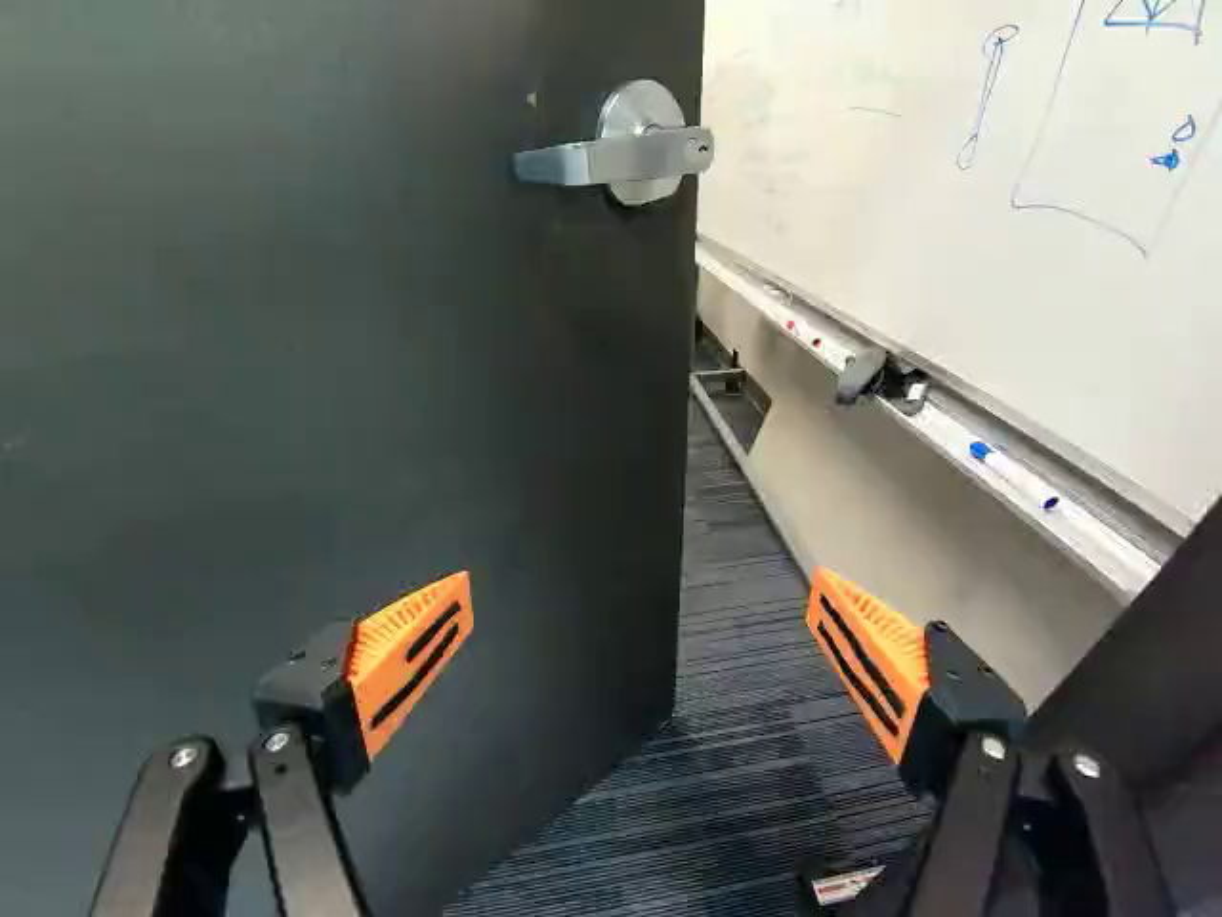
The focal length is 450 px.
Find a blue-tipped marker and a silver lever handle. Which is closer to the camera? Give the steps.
Blue-tipped marker: at (1012, 472), depth ~ 53.9 cm
Silver lever handle: at (642, 151), depth ~ 30.5 cm
Compare the depths: 30.5 < 53.9
Closer: silver lever handle
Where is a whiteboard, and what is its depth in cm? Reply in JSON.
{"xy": [978, 176], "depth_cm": 56.5}
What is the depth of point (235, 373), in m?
0.279
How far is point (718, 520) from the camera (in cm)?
147.3
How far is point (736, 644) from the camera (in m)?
1.112
